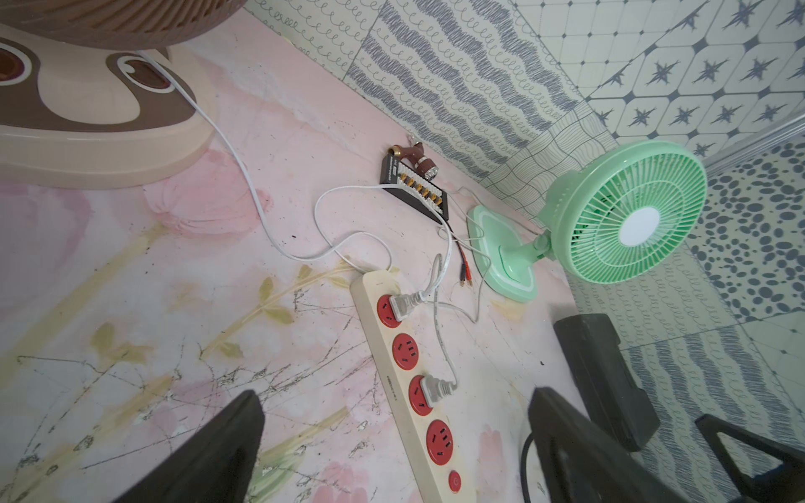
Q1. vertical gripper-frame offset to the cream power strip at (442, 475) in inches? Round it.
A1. down by 9 in

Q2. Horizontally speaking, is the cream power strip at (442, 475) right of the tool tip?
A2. yes

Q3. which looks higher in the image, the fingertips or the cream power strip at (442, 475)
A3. the fingertips

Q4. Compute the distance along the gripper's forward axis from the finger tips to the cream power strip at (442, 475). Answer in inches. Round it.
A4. 4 in

